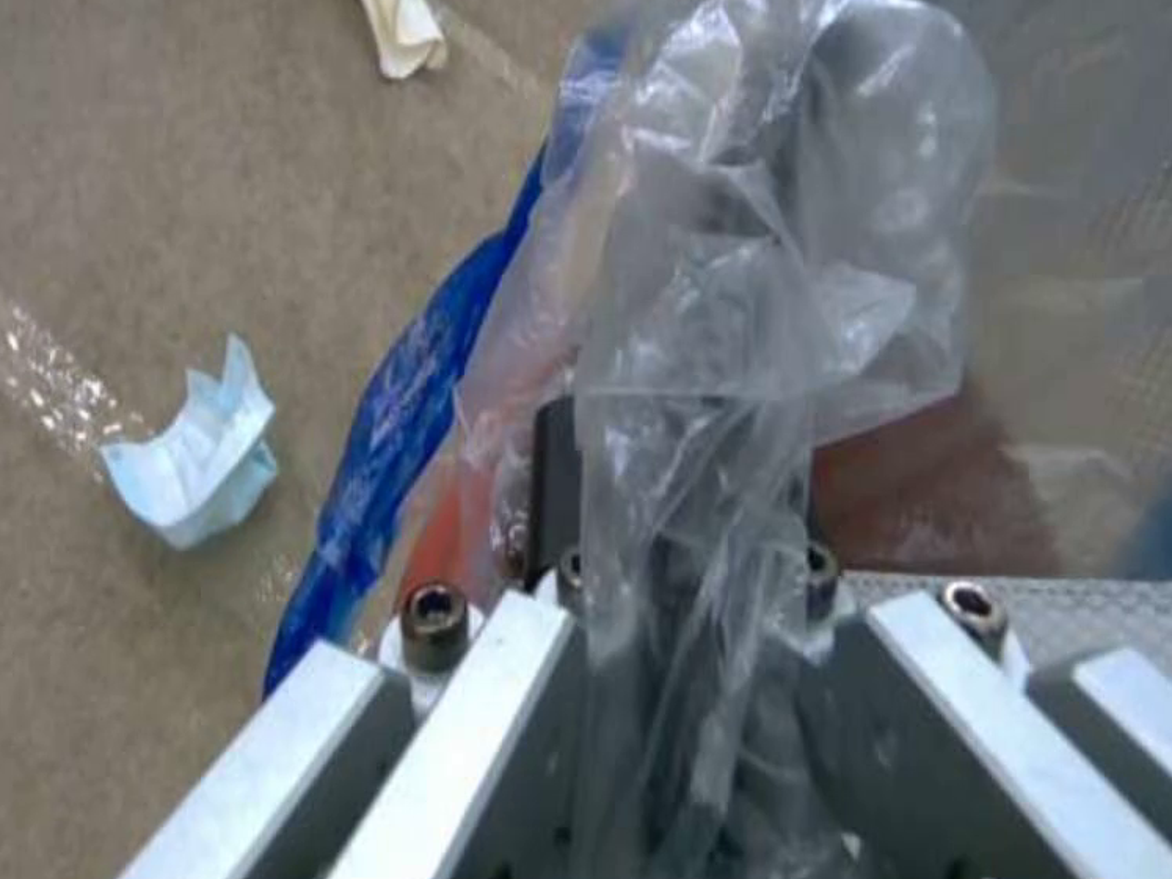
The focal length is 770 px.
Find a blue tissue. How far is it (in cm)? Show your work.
Position in the image: (193, 452)
Edge pixels: (176, 414), (256, 506)
Size in the image = √((256 - 176)² + (506 - 414)²) = 122 px
Physical size ≈ 7.9 cm
Depth = focal length · physical size / size in the image = 770 · 7.9 / 122 = 49.9 cm
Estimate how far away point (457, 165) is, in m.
0.763
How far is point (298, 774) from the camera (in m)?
0.069
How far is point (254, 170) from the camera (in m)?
0.664
